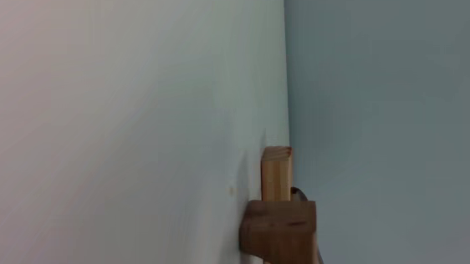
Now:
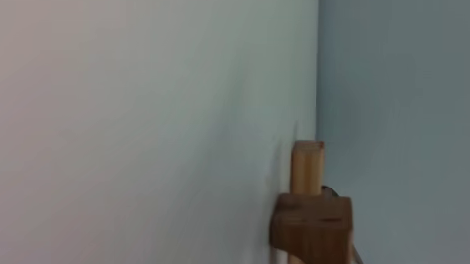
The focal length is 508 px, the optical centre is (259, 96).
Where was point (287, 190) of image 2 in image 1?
[257, 197]
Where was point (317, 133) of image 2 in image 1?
[290, 136]
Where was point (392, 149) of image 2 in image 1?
[363, 148]
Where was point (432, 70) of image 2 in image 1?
[396, 70]
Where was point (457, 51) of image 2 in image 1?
[419, 51]
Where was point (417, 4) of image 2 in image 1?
[378, 8]
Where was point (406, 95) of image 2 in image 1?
[372, 95]
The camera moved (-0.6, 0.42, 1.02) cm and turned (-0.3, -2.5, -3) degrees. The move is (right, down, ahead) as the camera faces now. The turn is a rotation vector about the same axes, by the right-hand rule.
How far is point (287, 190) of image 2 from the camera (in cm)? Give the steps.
Match in image 1: (257, 197)
Lens distortion: small
Without the rotation = (257, 197) rotated by (0.3, 2.5, 3) degrees = (274, 195)
Parallax in x = 274 - 287 = -13 px
Pixels from centre = 274 - 259 = 15 px
Depth = (focal length * move right - pixels from centre * move ahead) / parallax = (508 * (-0.6) - 15 * 1.02) / (-13) = (-304.8 - 15.3) / (-13) = -320.1 / (-13) = 24.6 cm
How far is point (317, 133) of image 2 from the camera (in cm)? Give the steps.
Match in image 1: (290, 136)
Lens distortion: small
Without the rotation = (290, 136) rotated by (0.3, 2.5, 3) degrees = (310, 136)
Parallax in x = 310 - 317 = -7 px, too small to triangulate
Depth by eye: about 50.4 cm
